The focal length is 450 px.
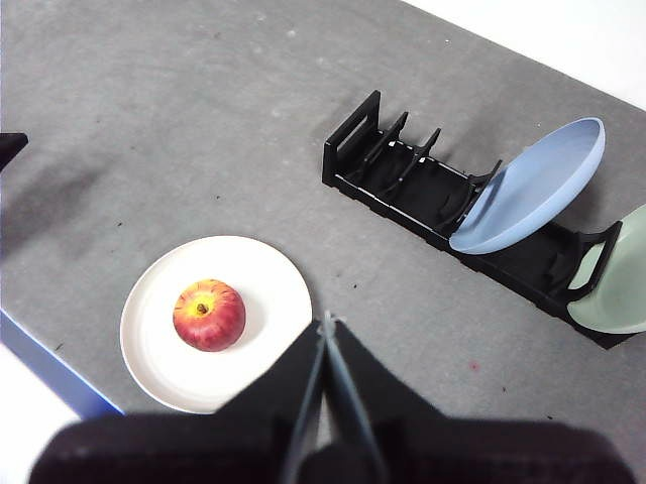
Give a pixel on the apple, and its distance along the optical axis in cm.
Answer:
(208,314), 44.5 cm

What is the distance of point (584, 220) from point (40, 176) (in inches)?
28.18

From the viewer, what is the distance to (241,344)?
0.50m

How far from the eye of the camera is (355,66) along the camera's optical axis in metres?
0.73

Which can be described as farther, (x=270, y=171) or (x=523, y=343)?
(x=270, y=171)

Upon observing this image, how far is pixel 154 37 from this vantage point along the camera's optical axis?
0.73m

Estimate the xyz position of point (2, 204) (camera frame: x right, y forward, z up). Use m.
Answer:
(-0.406, 0.564, 0.045)

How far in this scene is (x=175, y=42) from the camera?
73.1 cm

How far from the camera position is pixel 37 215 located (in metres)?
0.56

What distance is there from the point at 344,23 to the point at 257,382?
80.3 centimetres

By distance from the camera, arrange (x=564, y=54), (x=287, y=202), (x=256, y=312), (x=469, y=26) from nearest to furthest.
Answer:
(x=256, y=312) → (x=287, y=202) → (x=564, y=54) → (x=469, y=26)

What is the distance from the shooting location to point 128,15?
756 mm

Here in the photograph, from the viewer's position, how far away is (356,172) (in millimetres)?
596

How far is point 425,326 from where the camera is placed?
0.53m

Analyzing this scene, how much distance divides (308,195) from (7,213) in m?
0.37

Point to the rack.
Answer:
(405, 183)

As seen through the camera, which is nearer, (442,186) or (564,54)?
(442,186)

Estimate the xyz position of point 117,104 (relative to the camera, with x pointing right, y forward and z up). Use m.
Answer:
(-0.307, 0.658, 0.196)

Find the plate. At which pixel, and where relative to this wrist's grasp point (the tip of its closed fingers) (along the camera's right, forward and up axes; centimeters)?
[273, 292], offset (-6.7, 39.4, -3.5)

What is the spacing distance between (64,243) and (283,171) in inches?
11.05
